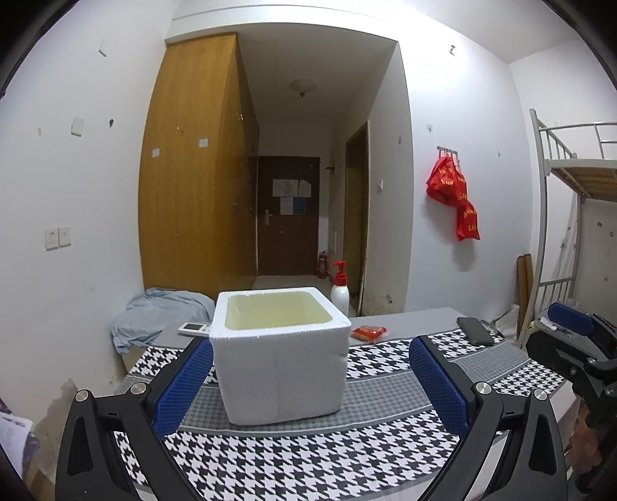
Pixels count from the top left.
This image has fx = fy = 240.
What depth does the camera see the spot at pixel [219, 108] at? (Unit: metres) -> 1.201 metres
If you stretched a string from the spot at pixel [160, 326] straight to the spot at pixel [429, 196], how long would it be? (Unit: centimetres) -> 177.5 centimetres
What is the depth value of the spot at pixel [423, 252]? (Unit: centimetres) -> 146.8 centimetres
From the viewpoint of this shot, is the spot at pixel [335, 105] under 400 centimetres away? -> yes
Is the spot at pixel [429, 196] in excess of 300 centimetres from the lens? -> no
